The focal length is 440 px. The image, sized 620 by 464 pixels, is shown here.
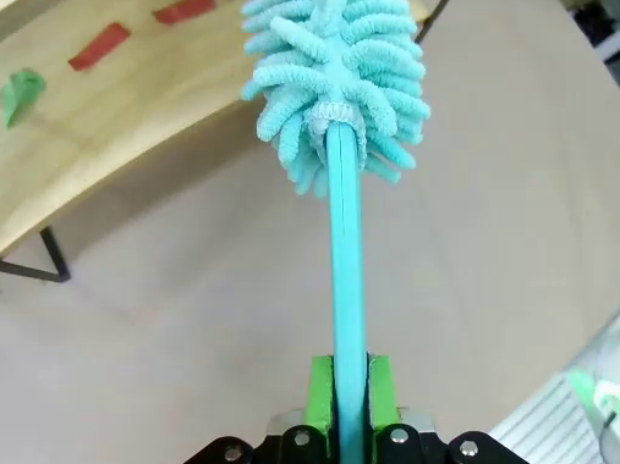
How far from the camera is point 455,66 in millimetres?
523

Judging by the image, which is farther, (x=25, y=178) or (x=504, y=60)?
(x=504, y=60)

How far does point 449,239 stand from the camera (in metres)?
0.478

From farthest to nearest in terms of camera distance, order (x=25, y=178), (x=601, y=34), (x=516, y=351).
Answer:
(x=601, y=34), (x=516, y=351), (x=25, y=178)

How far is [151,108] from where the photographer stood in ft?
0.956

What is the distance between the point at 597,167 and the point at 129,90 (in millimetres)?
585

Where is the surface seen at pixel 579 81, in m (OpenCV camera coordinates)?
(0.400, -0.234, 0.556)

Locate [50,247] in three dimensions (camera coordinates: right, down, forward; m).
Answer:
(-0.275, 0.013, 0.415)

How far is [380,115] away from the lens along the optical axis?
0.437 ft

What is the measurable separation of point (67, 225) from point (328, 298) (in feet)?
0.943

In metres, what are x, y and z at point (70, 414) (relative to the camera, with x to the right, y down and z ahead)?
(-0.253, 0.185, 0.389)

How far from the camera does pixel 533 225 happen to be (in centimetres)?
49.9

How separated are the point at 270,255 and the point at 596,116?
20.19 inches

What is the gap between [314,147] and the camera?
0.143m

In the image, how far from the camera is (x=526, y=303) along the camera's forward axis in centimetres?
47.9

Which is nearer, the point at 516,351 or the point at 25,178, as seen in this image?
the point at 25,178

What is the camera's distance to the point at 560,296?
0.488 m

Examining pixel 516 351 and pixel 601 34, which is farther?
pixel 601 34

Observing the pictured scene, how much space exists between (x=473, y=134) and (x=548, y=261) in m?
0.183

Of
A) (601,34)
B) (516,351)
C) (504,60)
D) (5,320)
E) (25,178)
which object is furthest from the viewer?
(601,34)

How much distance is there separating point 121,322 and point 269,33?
362 millimetres

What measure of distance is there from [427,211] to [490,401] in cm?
23.0

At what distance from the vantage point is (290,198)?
46.2 cm
